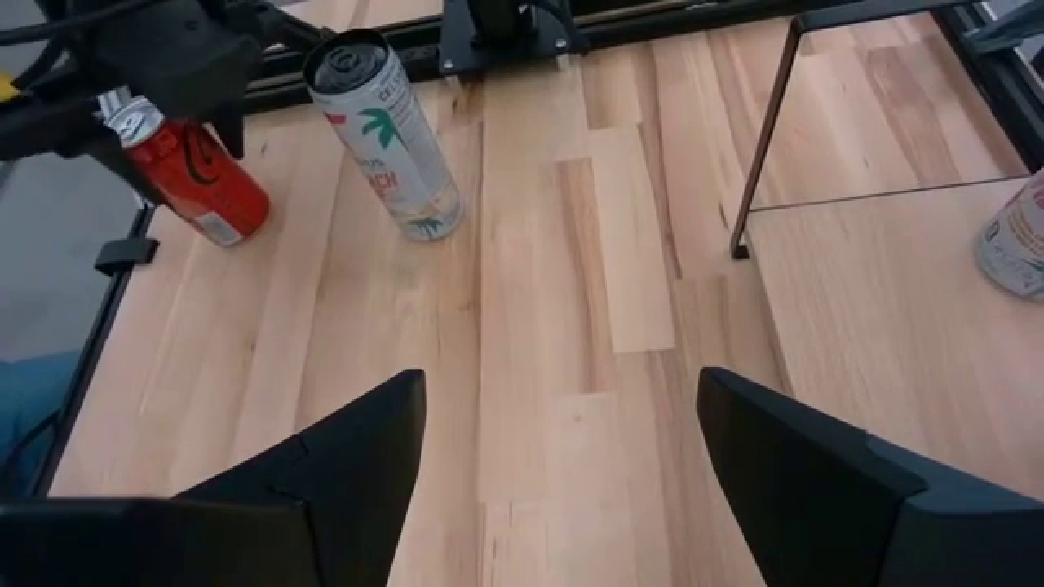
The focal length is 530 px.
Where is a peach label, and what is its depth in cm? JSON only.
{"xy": [389, 142], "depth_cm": 33.7}
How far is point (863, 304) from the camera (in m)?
0.30
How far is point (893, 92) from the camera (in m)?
0.41
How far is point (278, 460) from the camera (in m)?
0.07
